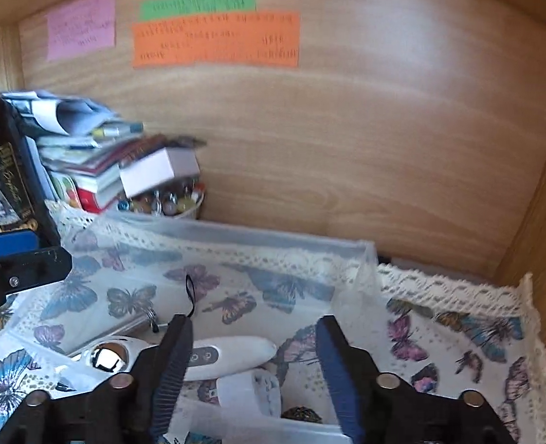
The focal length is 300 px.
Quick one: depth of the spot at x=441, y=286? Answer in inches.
11.2 in or so.
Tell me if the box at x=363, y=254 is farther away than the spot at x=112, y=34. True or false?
False.
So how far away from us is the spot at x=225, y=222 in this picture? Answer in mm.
Approximately 411 mm.
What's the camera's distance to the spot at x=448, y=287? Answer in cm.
The camera is 28.3 cm from the spot at x=448, y=287.
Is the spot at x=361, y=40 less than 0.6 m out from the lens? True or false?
True.
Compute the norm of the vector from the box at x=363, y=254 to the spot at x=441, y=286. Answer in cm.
Looks like 11.8 cm.
